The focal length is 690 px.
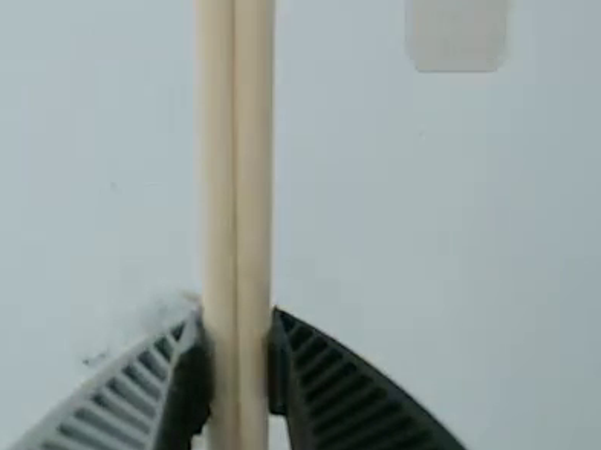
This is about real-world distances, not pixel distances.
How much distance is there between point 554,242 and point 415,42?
148mm

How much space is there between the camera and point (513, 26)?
394 millimetres

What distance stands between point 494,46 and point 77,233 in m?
0.255

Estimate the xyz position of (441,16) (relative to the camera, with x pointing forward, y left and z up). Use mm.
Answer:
(384, -78, 116)

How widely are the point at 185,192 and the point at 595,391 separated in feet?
0.950

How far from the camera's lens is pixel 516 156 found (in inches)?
16.03

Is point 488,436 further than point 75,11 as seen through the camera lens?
Yes

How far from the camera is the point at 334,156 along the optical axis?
0.390 metres

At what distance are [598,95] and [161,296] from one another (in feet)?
0.919

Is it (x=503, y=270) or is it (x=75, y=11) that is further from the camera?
(x=503, y=270)

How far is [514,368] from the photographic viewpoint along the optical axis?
0.435 meters

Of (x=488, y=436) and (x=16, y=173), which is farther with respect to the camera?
(x=488, y=436)

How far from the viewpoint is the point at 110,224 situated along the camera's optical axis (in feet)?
1.225

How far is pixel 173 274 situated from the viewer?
15.15 inches

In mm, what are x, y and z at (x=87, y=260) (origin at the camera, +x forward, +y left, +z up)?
(375, 116, -20)

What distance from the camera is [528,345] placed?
43.3cm

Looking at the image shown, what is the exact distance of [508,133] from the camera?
1.328 feet

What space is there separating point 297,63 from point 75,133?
4.90 inches

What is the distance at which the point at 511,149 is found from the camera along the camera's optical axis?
406 mm

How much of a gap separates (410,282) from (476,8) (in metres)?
0.160

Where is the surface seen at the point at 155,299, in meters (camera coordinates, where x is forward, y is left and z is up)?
(0.385, 0.081, -0.041)
